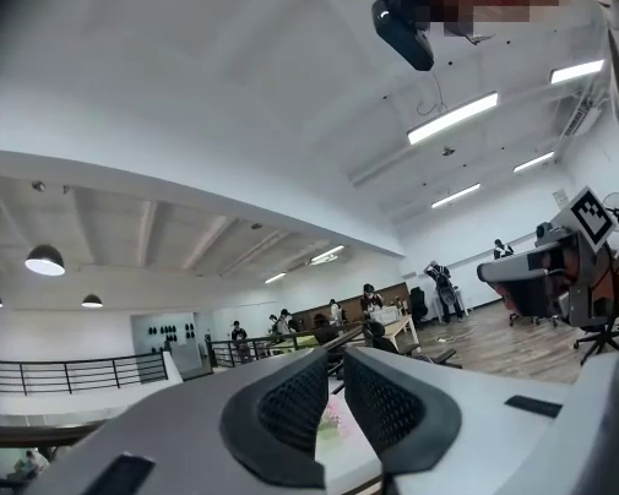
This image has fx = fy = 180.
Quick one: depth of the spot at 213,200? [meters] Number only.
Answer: 1.195
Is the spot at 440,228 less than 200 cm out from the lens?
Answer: no
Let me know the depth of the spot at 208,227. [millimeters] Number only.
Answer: 3843
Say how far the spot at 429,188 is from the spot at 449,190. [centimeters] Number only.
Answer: 76.7
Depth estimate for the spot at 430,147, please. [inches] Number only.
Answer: 103.4
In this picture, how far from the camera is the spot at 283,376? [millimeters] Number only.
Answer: 72
